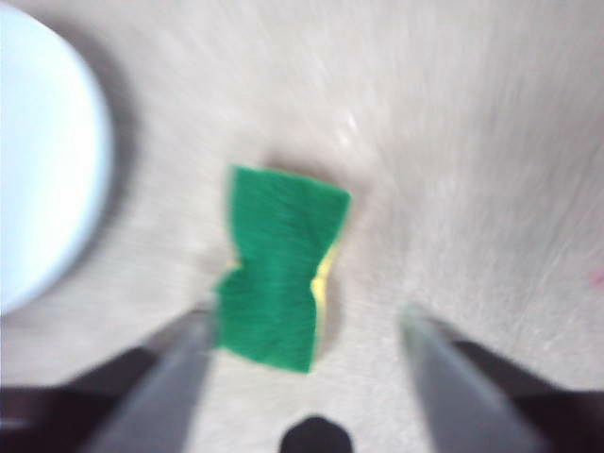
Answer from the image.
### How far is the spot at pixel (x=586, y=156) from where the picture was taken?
24 centimeters

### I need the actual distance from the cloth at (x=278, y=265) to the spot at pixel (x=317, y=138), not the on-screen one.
9 centimeters

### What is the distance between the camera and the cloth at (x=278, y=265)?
22 centimeters

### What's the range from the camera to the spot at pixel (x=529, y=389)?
8 centimeters

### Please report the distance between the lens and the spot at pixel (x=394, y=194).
25 centimeters

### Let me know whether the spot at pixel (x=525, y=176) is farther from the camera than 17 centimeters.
yep

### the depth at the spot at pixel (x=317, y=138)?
26 centimeters

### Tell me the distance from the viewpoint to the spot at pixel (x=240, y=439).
25 centimeters

